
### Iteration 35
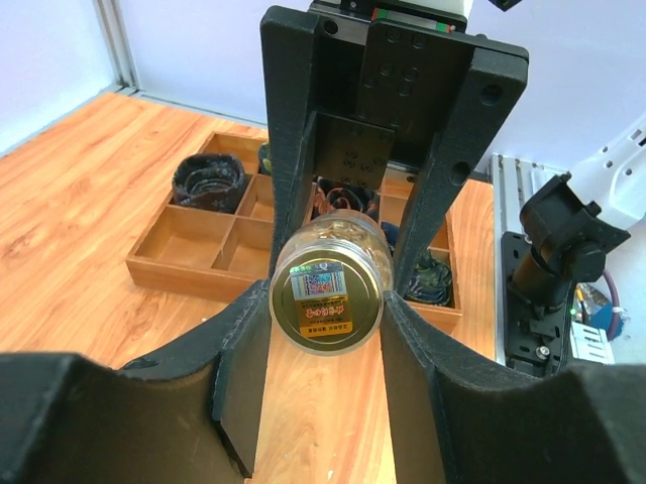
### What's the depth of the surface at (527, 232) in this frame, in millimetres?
Roughly 414 mm


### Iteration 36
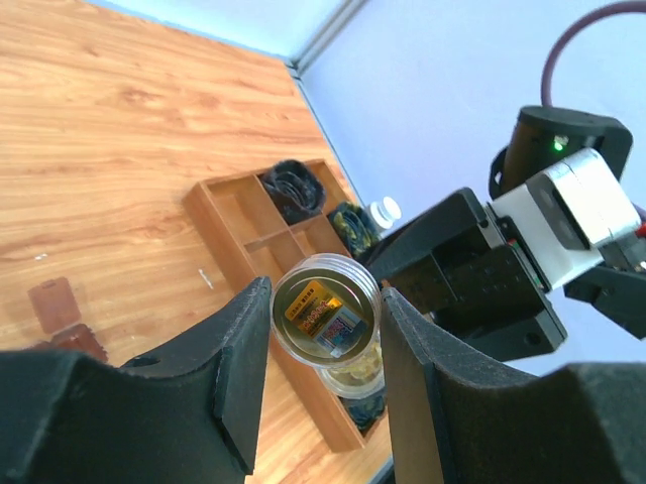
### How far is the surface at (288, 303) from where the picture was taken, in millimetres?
Roughly 139 mm

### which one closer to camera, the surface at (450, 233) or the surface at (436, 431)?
The surface at (436, 431)

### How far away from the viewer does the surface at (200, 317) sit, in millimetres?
Roughly 419 mm


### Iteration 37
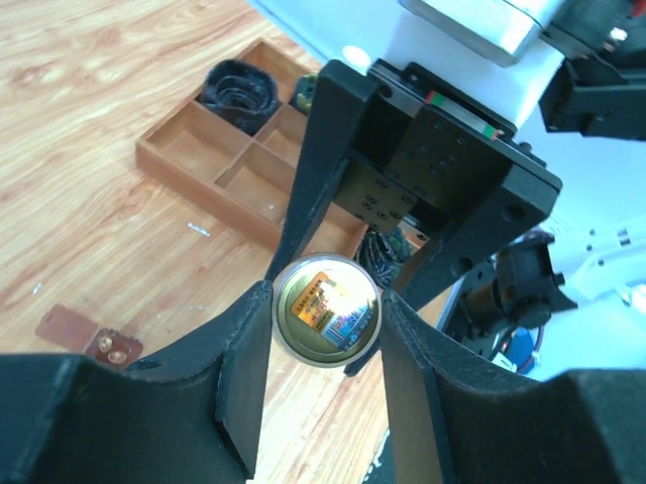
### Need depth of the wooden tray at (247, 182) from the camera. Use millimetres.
Roughly 486 mm

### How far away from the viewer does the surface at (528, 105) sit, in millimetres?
Roughly 142 mm


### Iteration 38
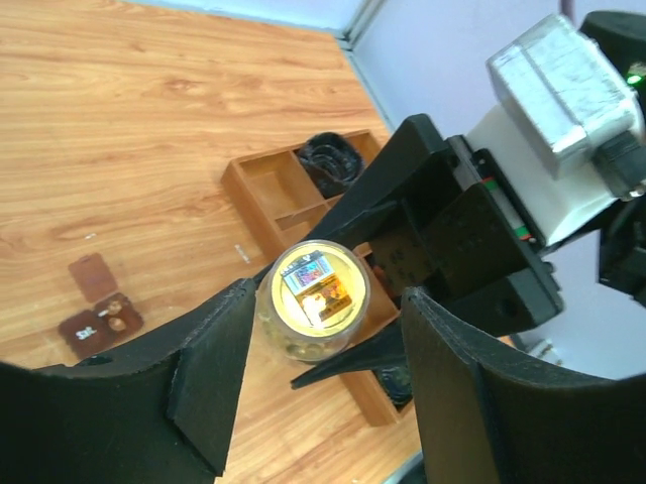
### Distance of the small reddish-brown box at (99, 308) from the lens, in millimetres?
Roughly 344 mm

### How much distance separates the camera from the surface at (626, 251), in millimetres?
Roughly 201 mm

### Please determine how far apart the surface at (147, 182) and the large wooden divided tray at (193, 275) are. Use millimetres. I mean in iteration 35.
Roughly 229 mm


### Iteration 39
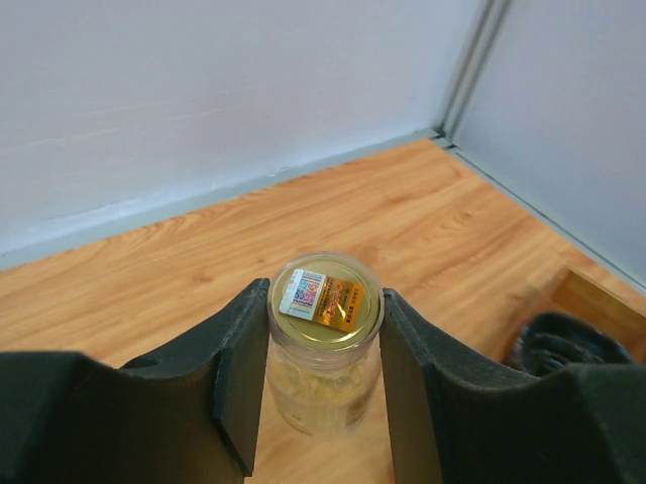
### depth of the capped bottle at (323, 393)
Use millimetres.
Roughly 152 mm

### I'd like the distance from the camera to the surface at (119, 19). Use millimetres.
Roughly 300 mm

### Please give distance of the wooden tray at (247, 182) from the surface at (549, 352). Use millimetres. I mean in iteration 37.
Roughly 482 mm

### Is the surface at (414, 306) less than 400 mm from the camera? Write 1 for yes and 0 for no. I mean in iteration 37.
1

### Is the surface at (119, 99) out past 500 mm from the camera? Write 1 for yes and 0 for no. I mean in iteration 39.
0

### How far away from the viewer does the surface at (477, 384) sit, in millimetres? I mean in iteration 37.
Roughly 62 mm

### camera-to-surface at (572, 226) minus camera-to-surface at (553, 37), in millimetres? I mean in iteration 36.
Roughly -422 mm

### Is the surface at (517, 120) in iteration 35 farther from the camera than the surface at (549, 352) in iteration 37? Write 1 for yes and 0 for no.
1

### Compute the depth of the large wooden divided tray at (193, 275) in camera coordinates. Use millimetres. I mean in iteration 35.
Roughly 401 mm

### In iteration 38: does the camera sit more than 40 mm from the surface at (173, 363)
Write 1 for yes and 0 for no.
1

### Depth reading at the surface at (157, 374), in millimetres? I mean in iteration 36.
Roughly 62 mm

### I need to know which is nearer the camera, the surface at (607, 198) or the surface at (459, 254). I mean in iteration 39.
The surface at (459, 254)

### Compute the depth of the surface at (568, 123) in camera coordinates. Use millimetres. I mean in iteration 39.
Roughly 521 mm

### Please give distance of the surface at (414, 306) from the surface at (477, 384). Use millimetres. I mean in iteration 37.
Roughly 121 mm

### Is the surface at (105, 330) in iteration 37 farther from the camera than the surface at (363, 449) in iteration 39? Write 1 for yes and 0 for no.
1

